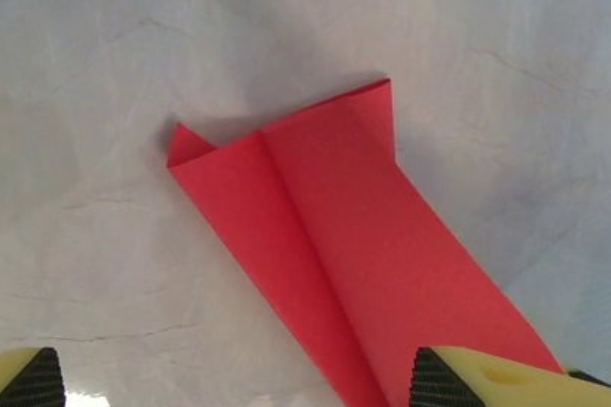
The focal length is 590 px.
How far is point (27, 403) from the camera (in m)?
0.079
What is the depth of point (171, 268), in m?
0.149
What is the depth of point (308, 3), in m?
0.156
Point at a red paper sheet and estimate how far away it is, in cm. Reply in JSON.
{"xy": [306, 198], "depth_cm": 15.9}
